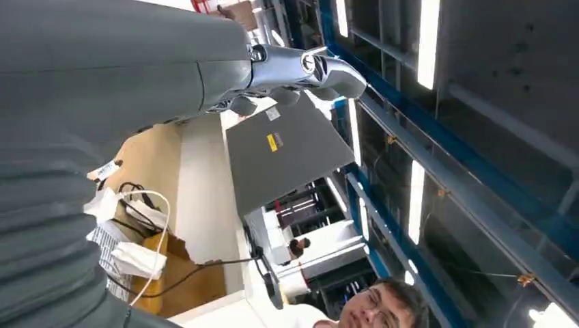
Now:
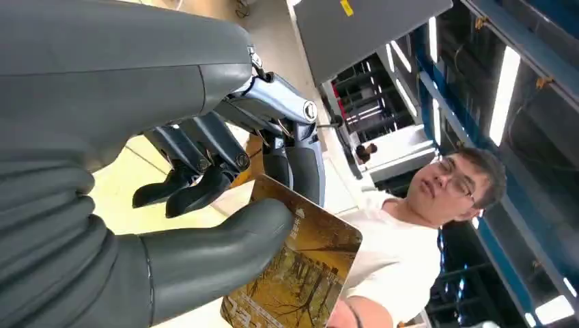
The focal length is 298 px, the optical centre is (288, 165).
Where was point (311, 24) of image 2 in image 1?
[241, 150]
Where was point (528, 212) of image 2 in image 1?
[448, 310]
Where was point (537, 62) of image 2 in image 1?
[437, 176]
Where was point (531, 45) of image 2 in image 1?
[430, 161]
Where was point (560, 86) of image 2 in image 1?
[456, 197]
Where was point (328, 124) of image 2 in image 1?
[248, 258]
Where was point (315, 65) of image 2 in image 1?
[240, 193]
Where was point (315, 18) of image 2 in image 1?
[244, 145]
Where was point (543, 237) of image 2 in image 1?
out of view
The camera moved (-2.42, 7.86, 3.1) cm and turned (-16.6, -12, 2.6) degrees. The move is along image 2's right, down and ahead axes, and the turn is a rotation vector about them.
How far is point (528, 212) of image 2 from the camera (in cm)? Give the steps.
In image 1: (448, 310)
Lens distortion: small
With the camera's turn undone = (448, 310) rotated by (16.6, 12, -2.6) degrees = (524, 218)
Shift in y = 218 − 212 = 6 px, too small to triangulate
Estimated depth ≈ 336.6 cm
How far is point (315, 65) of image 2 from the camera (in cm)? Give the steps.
In image 1: (240, 193)
Lens distortion: small
With the camera's turn undone = (240, 193) rotated by (16.6, 12, -2.6) degrees = (302, 106)
Shift in y = 106 − 65 = 41 px
Pixels from centre = 106 − 165 = -59 px
Depth = (focal length × move down − pixels from centre × move ahead) ÷ shift = (298 × 7.86 − (-59) × 3.1) ÷ 41 = (2342.28 − (-182.9)) ÷ 41 = 2525.18 ÷ 41 = 61.6 cm
